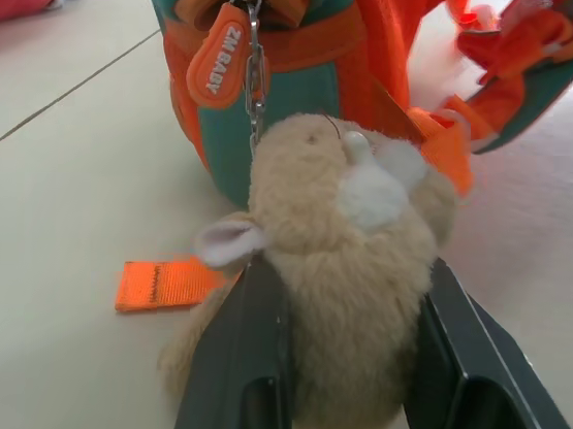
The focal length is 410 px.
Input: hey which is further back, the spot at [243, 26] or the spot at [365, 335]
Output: the spot at [243, 26]
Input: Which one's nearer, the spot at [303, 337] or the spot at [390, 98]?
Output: the spot at [303, 337]
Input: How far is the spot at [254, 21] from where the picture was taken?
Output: roughly 101 millimeters
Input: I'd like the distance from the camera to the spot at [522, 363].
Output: roughly 60 millimeters
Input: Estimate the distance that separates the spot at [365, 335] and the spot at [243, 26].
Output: roughly 78 millimeters
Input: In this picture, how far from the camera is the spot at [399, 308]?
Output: roughly 68 millimeters
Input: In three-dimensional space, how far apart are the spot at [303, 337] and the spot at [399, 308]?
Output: roughly 17 millimeters
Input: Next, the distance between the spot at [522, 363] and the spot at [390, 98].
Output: roughly 107 millimeters
